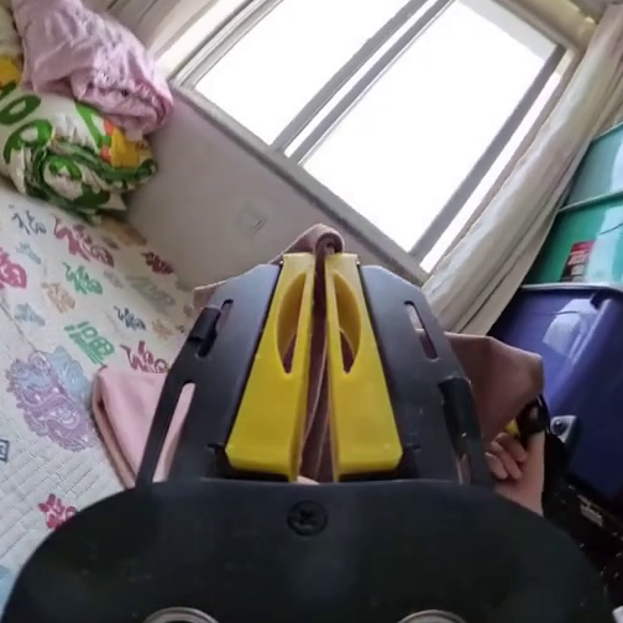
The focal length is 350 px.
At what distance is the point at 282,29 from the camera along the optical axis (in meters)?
1.32

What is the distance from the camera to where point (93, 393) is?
477 millimetres

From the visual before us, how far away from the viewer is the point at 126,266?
0.97m

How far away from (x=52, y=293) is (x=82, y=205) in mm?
515

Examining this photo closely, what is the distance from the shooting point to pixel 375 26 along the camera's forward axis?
1.27 m

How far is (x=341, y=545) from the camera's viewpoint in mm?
49

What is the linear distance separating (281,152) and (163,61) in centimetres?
66.4

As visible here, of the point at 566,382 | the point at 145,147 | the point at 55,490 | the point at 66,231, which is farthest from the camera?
the point at 145,147

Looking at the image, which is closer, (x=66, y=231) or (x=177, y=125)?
(x=66, y=231)

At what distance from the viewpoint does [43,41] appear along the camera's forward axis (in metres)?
0.60

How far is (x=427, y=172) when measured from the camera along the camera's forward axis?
4.358 feet

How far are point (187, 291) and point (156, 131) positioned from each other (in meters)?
0.62

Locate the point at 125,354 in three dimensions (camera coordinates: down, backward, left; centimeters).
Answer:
(9.6, -65.1, 37.2)

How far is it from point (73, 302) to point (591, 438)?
1.06 m

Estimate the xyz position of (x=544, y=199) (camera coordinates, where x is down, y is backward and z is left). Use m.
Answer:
(-0.322, -0.906, -0.735)

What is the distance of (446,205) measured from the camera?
1322 mm

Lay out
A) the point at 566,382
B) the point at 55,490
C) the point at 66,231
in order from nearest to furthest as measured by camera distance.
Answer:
the point at 55,490
the point at 566,382
the point at 66,231

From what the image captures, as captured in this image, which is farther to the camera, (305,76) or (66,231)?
(305,76)

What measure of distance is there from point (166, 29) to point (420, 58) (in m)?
1.16

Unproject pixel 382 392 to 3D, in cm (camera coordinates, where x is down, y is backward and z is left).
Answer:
(1.9, -7.8, -1.6)

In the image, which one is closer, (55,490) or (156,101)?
(55,490)

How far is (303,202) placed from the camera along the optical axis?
1.13 metres

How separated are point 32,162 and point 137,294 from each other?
1.527 feet
